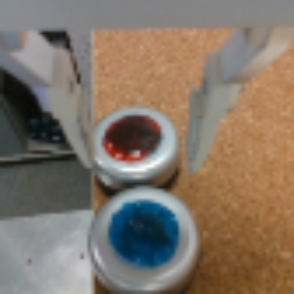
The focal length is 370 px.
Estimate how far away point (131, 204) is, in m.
0.232
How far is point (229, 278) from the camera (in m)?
0.242
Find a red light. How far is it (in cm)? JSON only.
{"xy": [131, 138], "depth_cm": 26.7}
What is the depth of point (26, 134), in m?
1.840
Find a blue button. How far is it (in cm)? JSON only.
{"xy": [145, 232], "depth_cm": 21.8}
